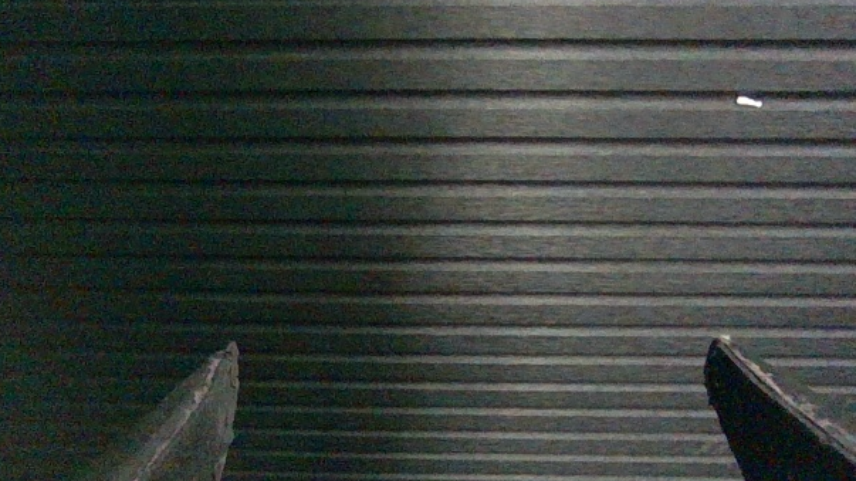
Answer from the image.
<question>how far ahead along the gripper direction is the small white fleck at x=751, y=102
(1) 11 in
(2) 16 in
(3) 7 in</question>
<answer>3</answer>
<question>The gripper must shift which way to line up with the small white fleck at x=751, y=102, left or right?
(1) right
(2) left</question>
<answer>1</answer>
